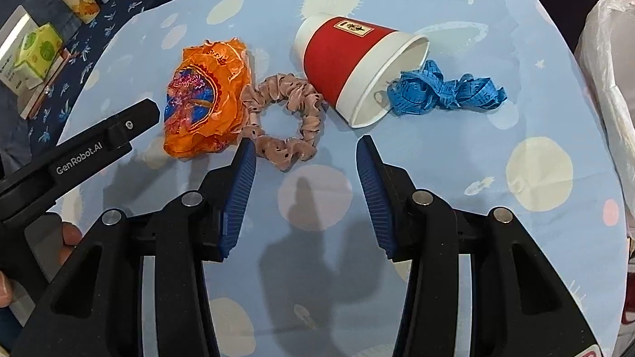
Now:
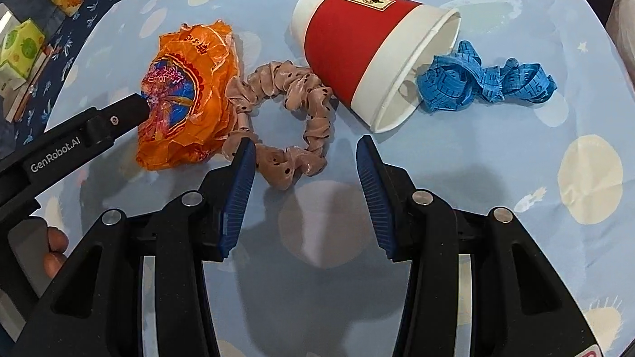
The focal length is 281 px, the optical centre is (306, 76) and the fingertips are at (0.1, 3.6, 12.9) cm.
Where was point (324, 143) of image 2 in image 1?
[315, 135]
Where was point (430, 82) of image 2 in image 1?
[395, 91]
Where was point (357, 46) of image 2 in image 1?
[341, 64]
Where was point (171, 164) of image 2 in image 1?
[193, 153]
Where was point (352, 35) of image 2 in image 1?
[338, 55]
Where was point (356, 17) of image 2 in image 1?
[342, 41]
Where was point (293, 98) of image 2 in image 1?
[293, 102]
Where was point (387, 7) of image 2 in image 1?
[366, 34]
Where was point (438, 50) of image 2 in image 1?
[406, 67]
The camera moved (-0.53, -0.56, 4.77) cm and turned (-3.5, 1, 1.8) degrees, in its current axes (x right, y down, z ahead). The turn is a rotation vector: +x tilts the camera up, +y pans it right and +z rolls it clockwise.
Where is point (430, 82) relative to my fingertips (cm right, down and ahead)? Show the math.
Same point in image 1: (395, 91)
Lens distortion: too large to triangulate
Depth ~ 12.9 cm
Right of the camera ~ 6.1 cm
Down from the camera ~ 0.3 cm
From the fingertips = (right, down, depth) - fingertips = (6.1, 0.3, 12.9) - (0.1, 3.6, 12.9) = (6.0, -3.3, 0.0) cm
Between the fingers? no
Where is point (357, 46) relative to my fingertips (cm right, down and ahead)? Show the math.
Same point in image 1: (341, 64)
Lens distortion: small
Corrected for the turn = (341, 64) rotated by (3.5, -1, -1.8) degrees = (336, 46)
Shift in x = 336 - 357 = -21 px
Pixels from centre = 336 - 306 = 30 px
Depth = (focal length * move right - pixels from centre * move ahead) / shift = (281 * (-0.53) - 30 * 4.77) / (-21) = (-148.93 - 143.1) / (-21) = -292.03 / (-21) = 13.9 cm
Right of the camera = (x - centre x) * depth / focal length = (357 - 306) * 13.9 / 281 = 2.5 cm
Down from the camera = (y - centre y) * depth / focal length = (46 - 76) * 13.9 / 281 = -1.5 cm
From the fingertips = (right, down, depth) - fingertips = (2.5, -1.5, 13.9) - (0.1, 3.6, 12.9) = (2.4, -5.1, 1.0) cm
Between the fingers? no
